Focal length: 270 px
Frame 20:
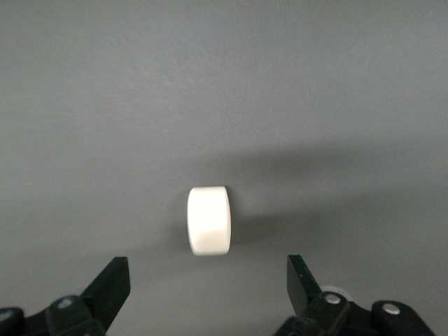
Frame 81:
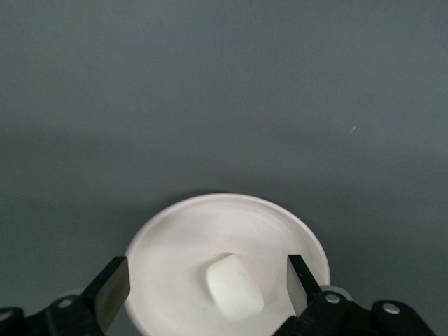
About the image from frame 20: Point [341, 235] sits 275 mm from the camera.
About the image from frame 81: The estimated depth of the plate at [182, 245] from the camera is 268 mm.
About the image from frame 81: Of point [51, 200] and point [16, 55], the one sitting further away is point [51, 200].
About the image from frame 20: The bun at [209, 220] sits 230 mm from the camera.
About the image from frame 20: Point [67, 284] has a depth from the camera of 285 mm.
